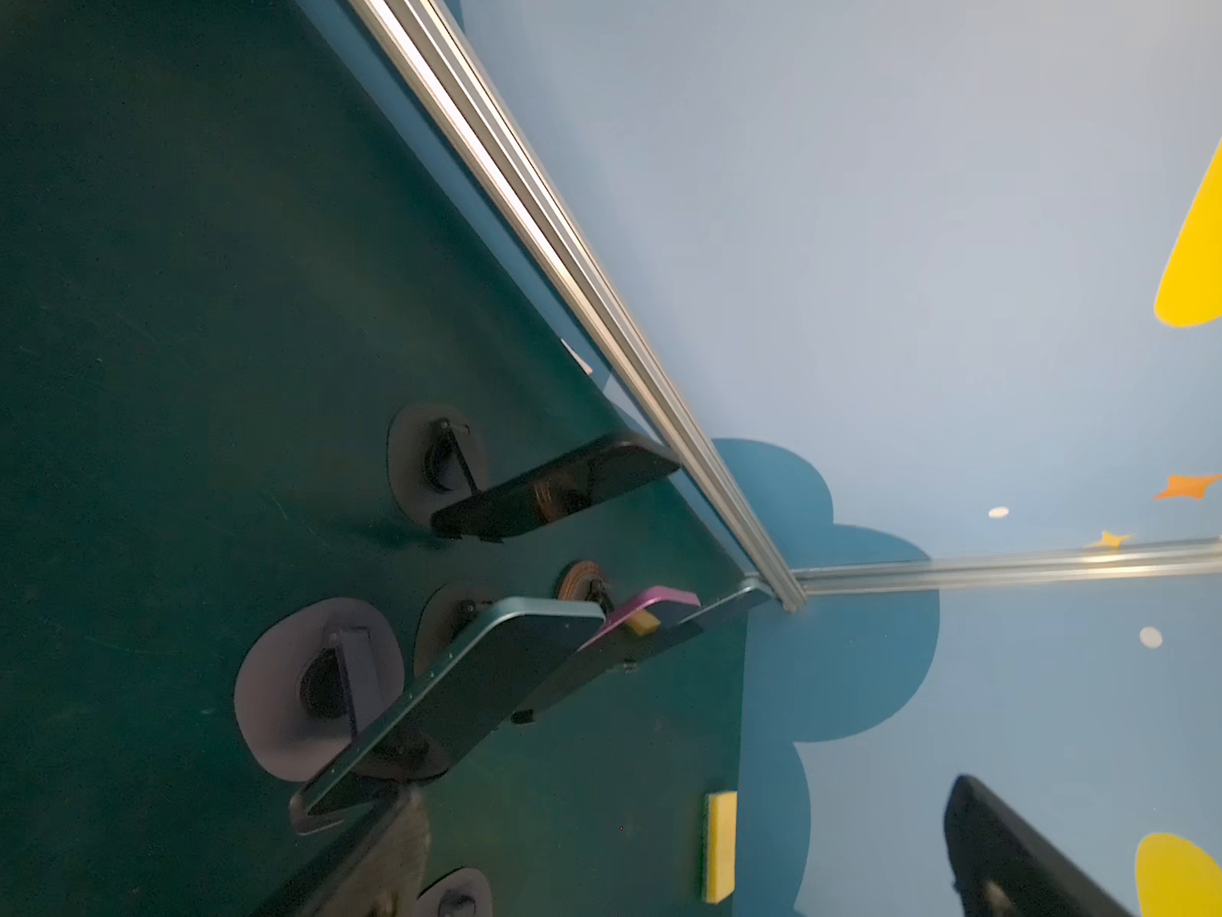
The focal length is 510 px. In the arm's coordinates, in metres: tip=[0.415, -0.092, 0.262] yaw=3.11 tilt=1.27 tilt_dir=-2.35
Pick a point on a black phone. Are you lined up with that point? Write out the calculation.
Black phone: pixel (618, 463)
Spot straight below the gripper: (78, 754)
Offset right in the picture ≈ 0.125 m
Offset up in the picture ≈ 0.127 m
Picture right, in the arm's axes = (cos(yaw), sin(yaw)) = (cos(3.11), sin(3.11)) = (-1.000, 0.032)
Picture up, in the arm's axes = (-sin(yaw), cos(yaw)) = (-0.032, -1.000)
Move = offset right × picture right + offset up × picture up = 0.125 × (-1.000, 0.032) + 0.127 × (-0.032, -1.000) = (-0.129, -0.123) m
Goal = tip + move = (0.415, -0.092) + (-0.129, -0.123) = (0.286, -0.215) m
Distance to move = √((-0.129)² + (-0.123)²) = 0.178 m
Lined up (within 0.02 m)? 0.178 ≥ 0.02, so no
